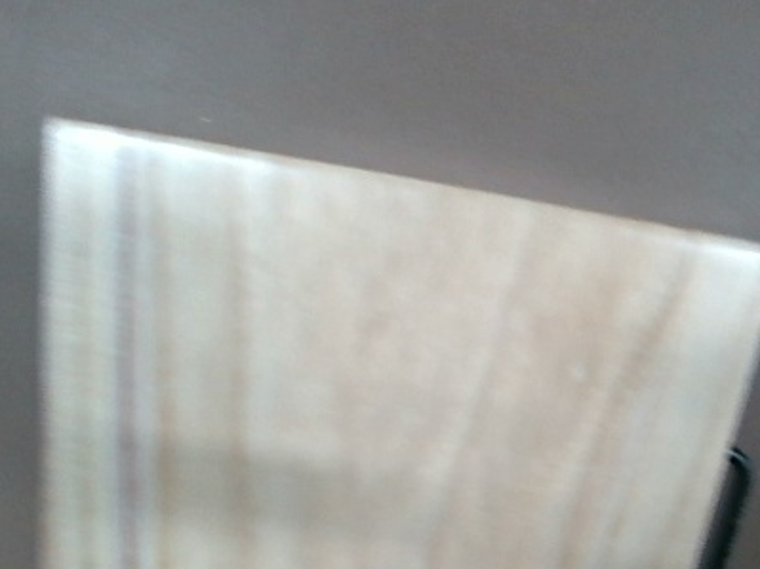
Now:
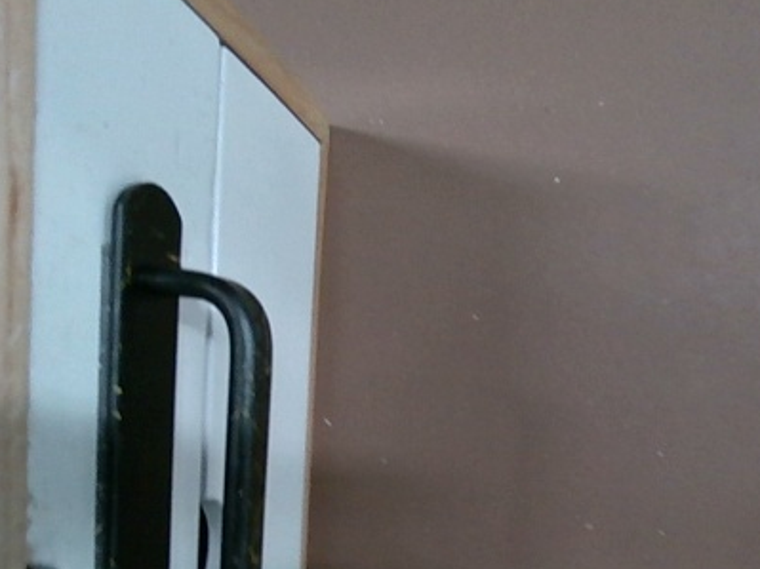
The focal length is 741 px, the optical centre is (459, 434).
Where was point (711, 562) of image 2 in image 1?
out of view
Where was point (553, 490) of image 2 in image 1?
[758, 496]
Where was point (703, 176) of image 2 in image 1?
out of view
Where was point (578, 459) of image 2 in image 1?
out of view
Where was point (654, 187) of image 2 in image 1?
out of view
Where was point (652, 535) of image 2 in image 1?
out of view
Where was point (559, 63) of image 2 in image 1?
out of view
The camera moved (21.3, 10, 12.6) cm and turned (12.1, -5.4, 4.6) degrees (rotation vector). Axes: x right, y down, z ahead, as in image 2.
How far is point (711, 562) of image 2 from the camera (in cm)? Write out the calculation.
Same point in image 1: out of view, so can't triangulate
Depth ≈ 32.9 cm
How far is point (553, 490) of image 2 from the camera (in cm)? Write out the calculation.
Same point in image 1: (758, 496)
Lens distortion: small
With the camera's turn undone = (758, 496) rotated by (-12.1, 5.4, -4.6) degrees = (868, 636)
Shift in x = 868 − 553 = 315 px
Pixels from centre = 868 − 459 = 409 px
Depth = (focal length × move right − pixels from centre × move ahead) / shift = (741 × 21.3 − 409 × 12.6) / 315 = (15783.3 − 5153.4) / 315 = 10629.9 / 315 = 33.7 cm
